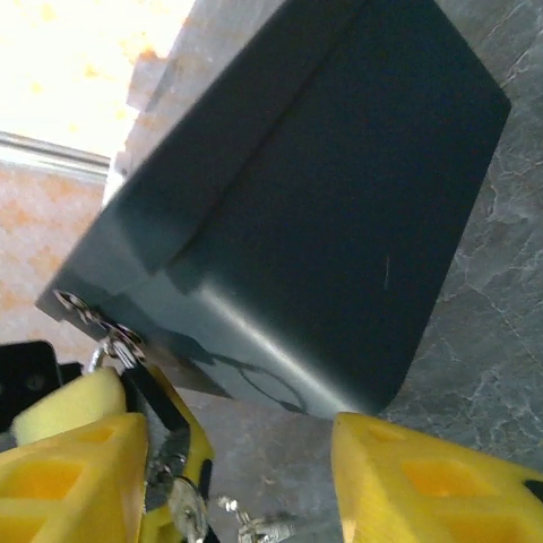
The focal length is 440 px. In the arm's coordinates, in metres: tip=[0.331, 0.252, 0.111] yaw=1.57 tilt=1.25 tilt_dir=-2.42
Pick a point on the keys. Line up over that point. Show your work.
Keys: at (183, 508)
Where the gripper would land: (516, 429)
Error right in the image ≈ -0.055 m
Error up in the image ≈ -0.022 m
Image right, in the arm's axes = (cos(yaw), sin(yaw)) = (cos(1.57), sin(1.57)) = (0.001, 1.000)
Image up, in the arm's axes = (-sin(yaw), cos(yaw)) = (-1.000, 0.001)
Move = error right * image right + error up * image up = -0.055 * (0.001, 1.000) + (-0.022) * (-1.000, 0.001) = (0.022, -0.055) m
Target = tip + move = (0.331, 0.252) + (0.022, -0.055) = (0.353, 0.197) m
Distance to move = sqrt(0.022^2 + (-0.055)^2) = 0.059 m
Lined up already (within 0.02 m)? 0.059 >= 0.02, so no
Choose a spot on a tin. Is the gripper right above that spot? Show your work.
Tin: at (325, 204)
Where the gripper would land: (516, 429)
Error right in the image ≈ 0.019 m (measured parallel to the ground, though from here the point appears left of the landing spot)
Error up in the image ≈ 0.048 m
Image right, in the arm's axes = (cos(yaw), sin(yaw)) = (cos(1.57), sin(1.57)) = (0.001, 1.000)
Image up, in the arm's axes = (-sin(yaw), cos(yaw)) = (-1.000, 0.001)
Move = error right * image right + error up * image up = 0.019 * (0.001, 1.000) + 0.048 * (-1.000, 0.001) = (-0.048, 0.019) m
Target = tip + move = (0.331, 0.252) + (-0.048, 0.019) = (0.283, 0.271) m
Distance to move = sqrt((-0.048)^2 + 0.019^2) = 0.052 m
Lined up (within 0.02 m)? 0.052 >= 0.02, so no
